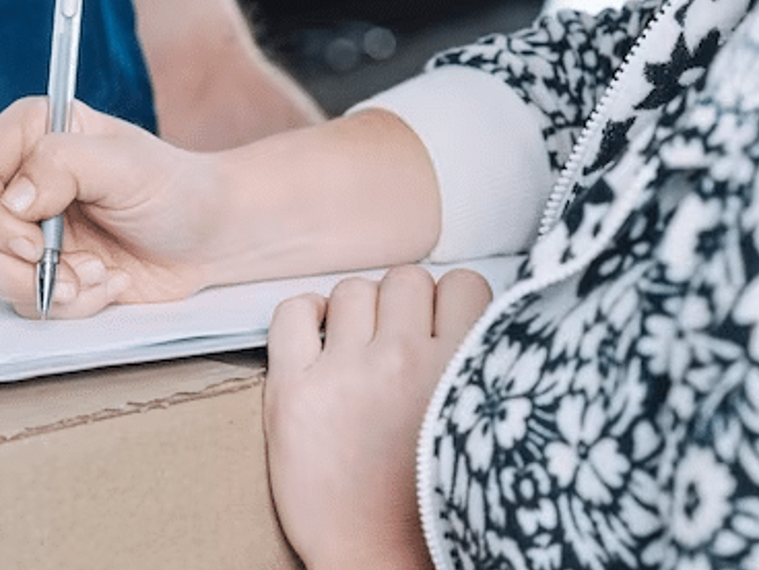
From where the picture was taken, the silver ballpoint pen located at x=62, y=67 is about 84.0 cm away.
The depth of the white shirt cuff located at x=477, y=157 exceeds that of the spot at x=161, y=347 by 16.0 cm.
The scene depth at the spot at x=81, y=409 is 72.0 cm.
The scene depth at the spot at x=644, y=176 is 69.7 cm.
The z-distance from the camera to the spot at x=279, y=184 is 90.8 cm.
The straight-line distance between the white shirt cuff located at x=477, y=157 and the silver ballpoint pen located at x=62, y=67 is 17.4 cm.
distance from the spot at x=81, y=409 to the spot at x=644, y=176 is roughly 17.1 cm
